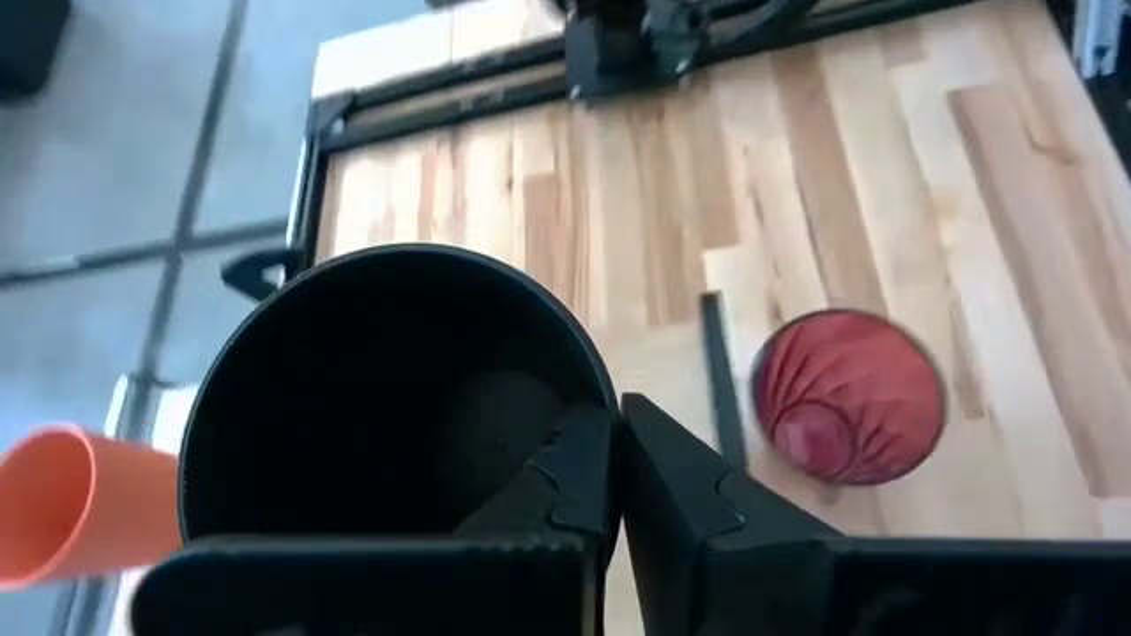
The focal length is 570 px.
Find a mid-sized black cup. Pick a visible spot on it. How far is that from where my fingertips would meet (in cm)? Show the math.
Where the fingertips would meet: pixel (622, 422), depth: about 11.0 cm
Mid-sized black cup: pixel (398, 377), depth: about 14.2 cm
Ahead = object depth - fingertip depth = 14.2 - 11.0 = 3.2 cm
Right of the fingertips: about -5.3 cm
Down from the fingertips: about -0.6 cm
Total distance = sqrt(ahead^2 + right^2 + down^2) = sqrt(3.2^2 + (-5.3)^2 + (-0.6)^2) = 6.2 cm
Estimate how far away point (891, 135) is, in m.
0.49
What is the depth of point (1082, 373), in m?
0.39
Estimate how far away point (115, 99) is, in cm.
247.3
